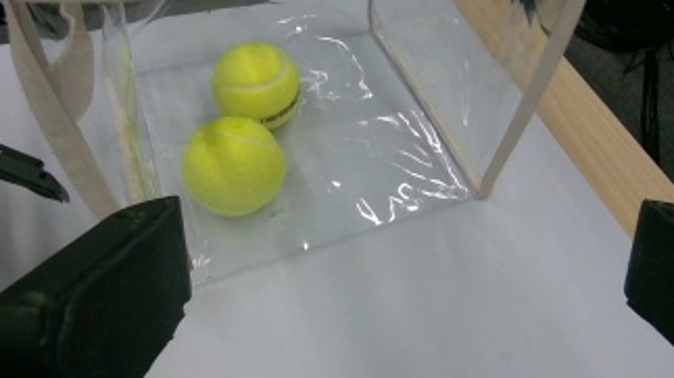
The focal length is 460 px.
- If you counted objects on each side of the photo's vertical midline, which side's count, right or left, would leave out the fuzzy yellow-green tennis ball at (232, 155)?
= right
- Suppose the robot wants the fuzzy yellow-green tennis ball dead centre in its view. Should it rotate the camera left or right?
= left
